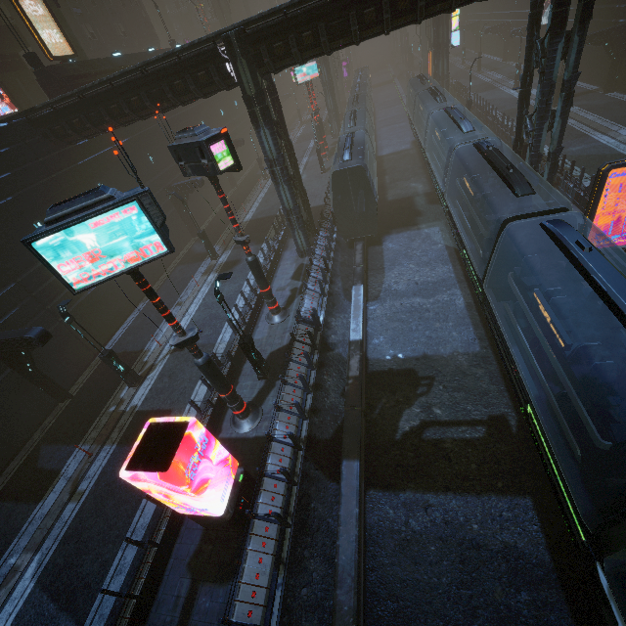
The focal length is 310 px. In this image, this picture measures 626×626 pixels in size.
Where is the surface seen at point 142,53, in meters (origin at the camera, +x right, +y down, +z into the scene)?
(-15.23, -23.17, 27.92)

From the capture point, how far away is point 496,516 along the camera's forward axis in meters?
9.41

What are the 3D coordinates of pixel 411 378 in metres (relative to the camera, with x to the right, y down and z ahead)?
(4.30, 2.84, 13.68)

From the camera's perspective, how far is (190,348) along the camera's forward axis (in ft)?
33.4

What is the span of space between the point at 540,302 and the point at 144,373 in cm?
1794

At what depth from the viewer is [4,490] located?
1381cm

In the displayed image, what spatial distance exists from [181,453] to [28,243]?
9.44 m

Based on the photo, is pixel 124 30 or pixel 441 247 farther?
pixel 124 30

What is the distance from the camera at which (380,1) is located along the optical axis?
12.9 m

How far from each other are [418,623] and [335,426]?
19.8 ft

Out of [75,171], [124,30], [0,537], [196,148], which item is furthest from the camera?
[124,30]

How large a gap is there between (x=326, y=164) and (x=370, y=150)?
11.9m

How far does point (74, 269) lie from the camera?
7312 millimetres

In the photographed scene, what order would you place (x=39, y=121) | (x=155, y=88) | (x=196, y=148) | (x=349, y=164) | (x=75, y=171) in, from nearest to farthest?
(x=196, y=148), (x=155, y=88), (x=39, y=121), (x=75, y=171), (x=349, y=164)

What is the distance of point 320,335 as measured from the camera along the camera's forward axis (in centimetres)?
1557

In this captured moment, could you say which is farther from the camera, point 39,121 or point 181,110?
point 181,110

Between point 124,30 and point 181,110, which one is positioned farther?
point 124,30

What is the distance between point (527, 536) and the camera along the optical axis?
29.2ft

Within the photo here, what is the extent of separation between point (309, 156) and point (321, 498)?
39.9 m

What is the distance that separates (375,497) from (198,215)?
3005 centimetres

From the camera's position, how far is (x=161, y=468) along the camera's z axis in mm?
7426

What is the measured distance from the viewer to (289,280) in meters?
20.1

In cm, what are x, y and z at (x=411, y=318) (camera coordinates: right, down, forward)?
(511, 28, 1627)
